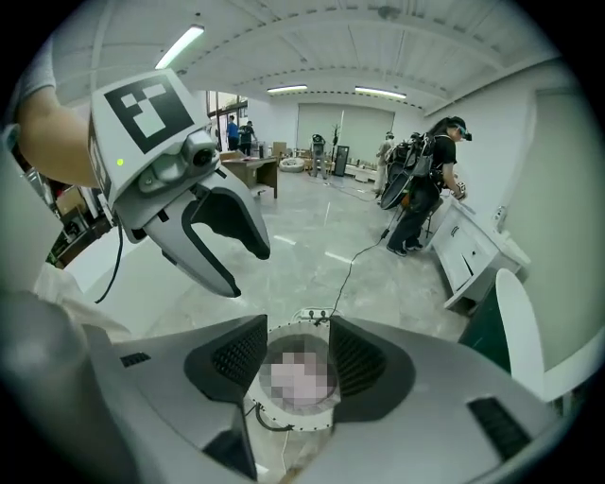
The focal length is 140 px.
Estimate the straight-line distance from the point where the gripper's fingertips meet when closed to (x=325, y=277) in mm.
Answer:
1219

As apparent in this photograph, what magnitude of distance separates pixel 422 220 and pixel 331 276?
1.234 meters

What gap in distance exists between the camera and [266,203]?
254.1 centimetres

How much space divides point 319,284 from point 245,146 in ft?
21.914

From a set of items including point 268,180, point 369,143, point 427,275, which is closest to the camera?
point 427,275

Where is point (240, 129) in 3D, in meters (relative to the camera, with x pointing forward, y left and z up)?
(4.738, 2.467, 4.950)

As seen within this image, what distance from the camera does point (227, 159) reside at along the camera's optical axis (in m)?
3.781

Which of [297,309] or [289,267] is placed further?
[289,267]

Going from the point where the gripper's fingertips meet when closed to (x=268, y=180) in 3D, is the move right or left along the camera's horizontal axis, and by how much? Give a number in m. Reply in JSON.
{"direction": "left", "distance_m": 0.565}

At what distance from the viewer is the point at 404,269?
4.516 feet

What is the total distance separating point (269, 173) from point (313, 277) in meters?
2.124

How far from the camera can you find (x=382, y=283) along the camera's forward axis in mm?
1225

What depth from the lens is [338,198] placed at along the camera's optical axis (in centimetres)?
302.0

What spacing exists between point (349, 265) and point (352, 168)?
481.2 centimetres

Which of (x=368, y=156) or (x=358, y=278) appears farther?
(x=368, y=156)

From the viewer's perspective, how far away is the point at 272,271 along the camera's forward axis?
51.33 inches

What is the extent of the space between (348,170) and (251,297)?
5.522 metres

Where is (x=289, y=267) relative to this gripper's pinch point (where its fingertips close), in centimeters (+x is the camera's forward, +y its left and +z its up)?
(124.2, 8.2, -16.1)

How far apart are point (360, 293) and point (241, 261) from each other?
117.3 centimetres

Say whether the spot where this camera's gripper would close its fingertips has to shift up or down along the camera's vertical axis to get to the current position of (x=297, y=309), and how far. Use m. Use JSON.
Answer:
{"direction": "down", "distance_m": 0.428}

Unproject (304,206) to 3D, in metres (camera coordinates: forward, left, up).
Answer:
(2.514, -0.107, 0.714)

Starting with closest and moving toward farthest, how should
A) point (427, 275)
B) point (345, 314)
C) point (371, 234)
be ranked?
point (345, 314) → point (427, 275) → point (371, 234)

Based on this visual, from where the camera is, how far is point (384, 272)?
1331 millimetres

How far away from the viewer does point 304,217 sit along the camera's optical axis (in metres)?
2.179

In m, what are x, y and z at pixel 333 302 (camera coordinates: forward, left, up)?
(1.060, -0.271, -0.453)

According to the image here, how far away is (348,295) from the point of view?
1.116 meters
